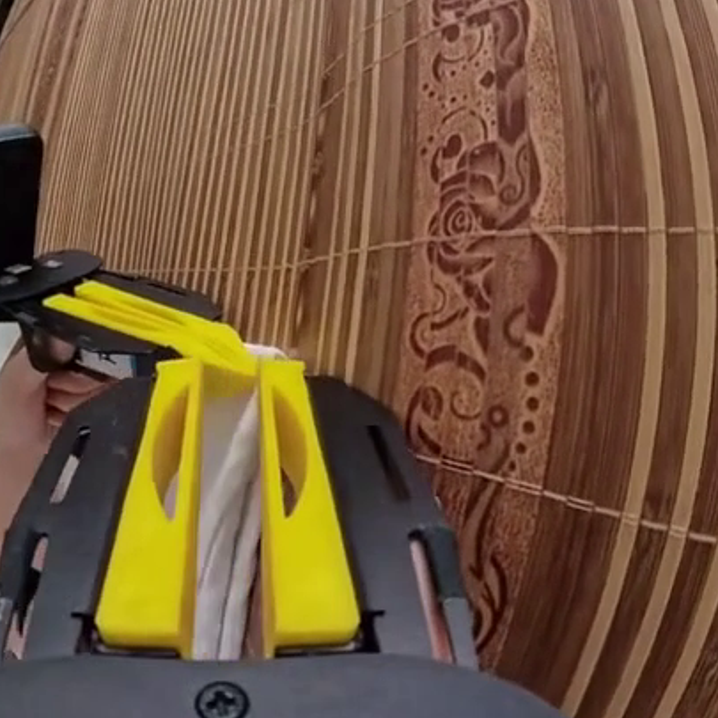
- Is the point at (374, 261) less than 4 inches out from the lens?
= nope
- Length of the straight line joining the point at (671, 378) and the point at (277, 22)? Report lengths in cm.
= 28.1
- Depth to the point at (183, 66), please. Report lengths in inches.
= 13.1
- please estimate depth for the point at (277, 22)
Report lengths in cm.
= 26.2
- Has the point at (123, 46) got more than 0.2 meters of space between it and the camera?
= yep
